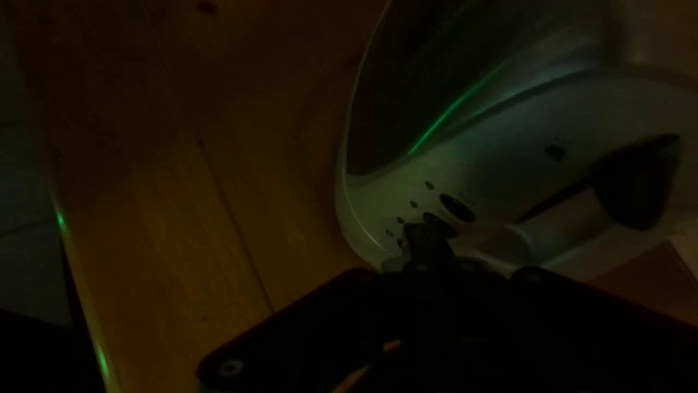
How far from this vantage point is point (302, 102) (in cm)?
28.7

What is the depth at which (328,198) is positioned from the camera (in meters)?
0.261

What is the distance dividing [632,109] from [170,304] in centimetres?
21.8

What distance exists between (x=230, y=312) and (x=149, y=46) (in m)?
0.189

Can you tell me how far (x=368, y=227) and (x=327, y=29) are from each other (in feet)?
0.631

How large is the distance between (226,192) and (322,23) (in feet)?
0.547

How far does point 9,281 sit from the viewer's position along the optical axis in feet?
3.030

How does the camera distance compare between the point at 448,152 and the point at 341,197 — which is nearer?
the point at 448,152

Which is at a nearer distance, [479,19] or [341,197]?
[479,19]

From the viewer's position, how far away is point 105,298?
20.6 centimetres

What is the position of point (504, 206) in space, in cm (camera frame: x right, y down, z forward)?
(5.7, 0.3, 15.0)

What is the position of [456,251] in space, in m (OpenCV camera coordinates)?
(0.047, 0.023, 0.179)

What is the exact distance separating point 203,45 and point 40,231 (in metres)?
0.979

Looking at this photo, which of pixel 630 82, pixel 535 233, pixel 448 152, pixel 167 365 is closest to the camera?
pixel 630 82

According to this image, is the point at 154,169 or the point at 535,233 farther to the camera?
the point at 154,169

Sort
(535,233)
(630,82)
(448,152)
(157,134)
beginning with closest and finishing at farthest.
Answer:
(630,82) → (448,152) → (535,233) → (157,134)

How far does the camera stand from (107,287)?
20.9 cm

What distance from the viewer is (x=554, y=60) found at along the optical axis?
126mm

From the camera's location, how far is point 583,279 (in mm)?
192

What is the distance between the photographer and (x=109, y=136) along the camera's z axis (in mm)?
241

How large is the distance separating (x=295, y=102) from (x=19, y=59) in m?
0.170

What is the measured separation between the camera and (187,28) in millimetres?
288

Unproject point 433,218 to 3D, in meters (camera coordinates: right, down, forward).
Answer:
(0.035, 0.008, 0.171)
